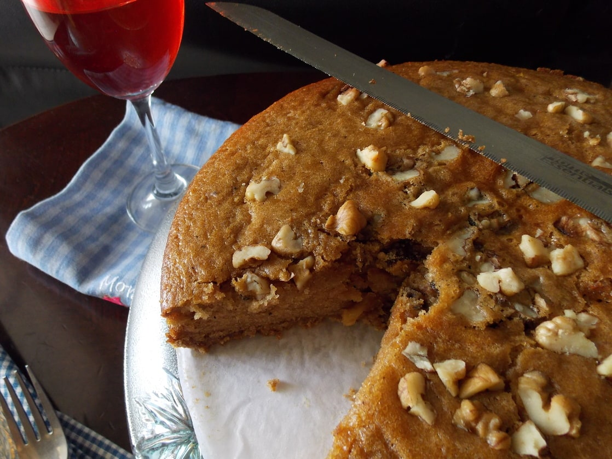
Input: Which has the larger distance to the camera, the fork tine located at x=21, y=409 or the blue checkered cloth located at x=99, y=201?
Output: blue checkered cloth
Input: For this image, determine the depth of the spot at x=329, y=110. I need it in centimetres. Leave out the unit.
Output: 46.4
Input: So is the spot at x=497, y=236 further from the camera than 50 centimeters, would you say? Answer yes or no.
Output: no
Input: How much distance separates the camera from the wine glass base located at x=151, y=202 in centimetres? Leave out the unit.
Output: 57.2
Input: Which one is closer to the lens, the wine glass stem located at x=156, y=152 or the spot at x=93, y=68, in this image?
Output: spot at x=93, y=68
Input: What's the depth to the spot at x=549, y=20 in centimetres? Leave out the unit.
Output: 65.6
